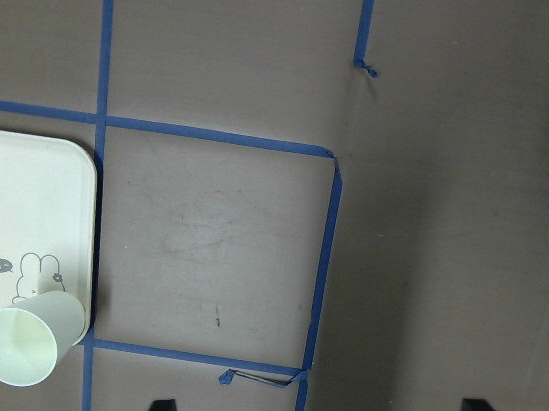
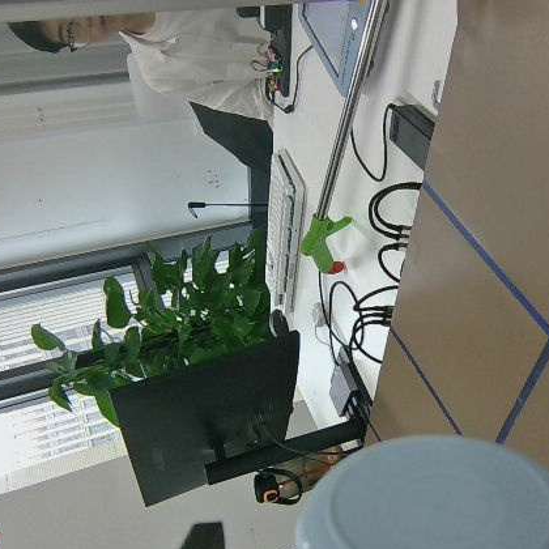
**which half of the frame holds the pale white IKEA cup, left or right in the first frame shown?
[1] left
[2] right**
1

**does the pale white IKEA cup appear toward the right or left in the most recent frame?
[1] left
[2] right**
2

